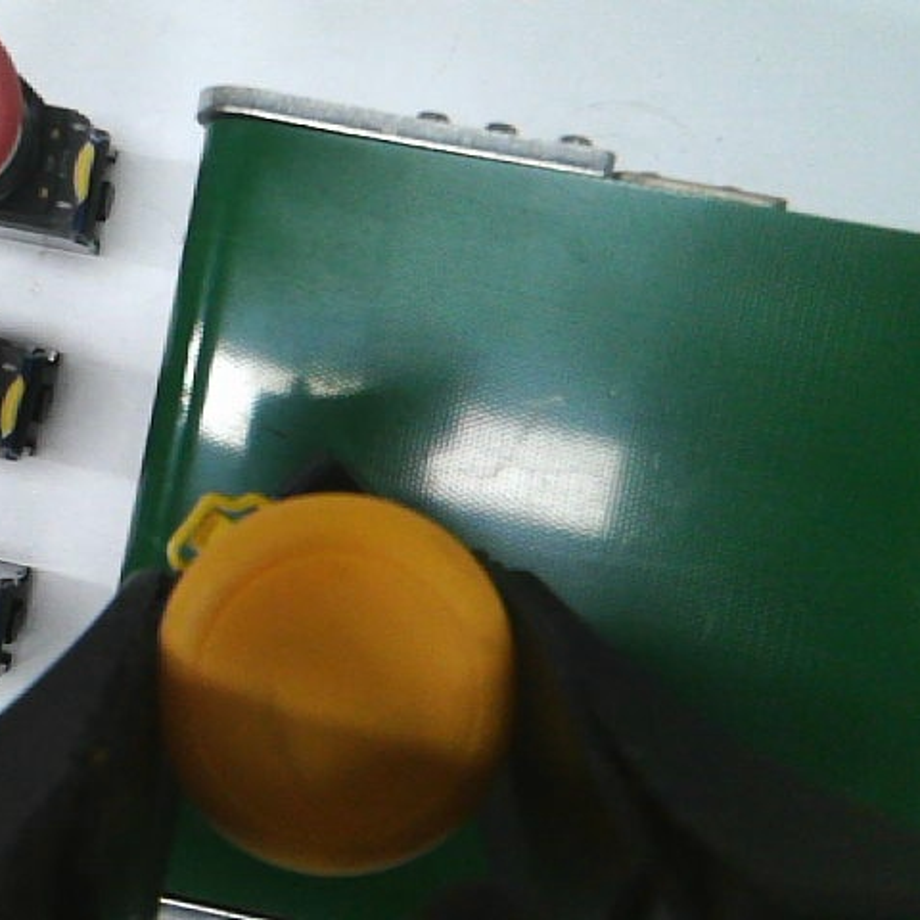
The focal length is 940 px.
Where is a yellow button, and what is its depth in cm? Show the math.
Location: (338, 666)
Endpoints: (337, 495), (337, 873)
Size in pixels = 873 − 495 = 378 px
Physical size ≈ 4.0 cm
Distance = focal length × physical size / size in pixels = 940 × 4.0 / 378 = 9.9 cm
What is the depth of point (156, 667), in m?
0.104
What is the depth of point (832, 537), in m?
0.174
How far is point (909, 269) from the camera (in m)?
0.173
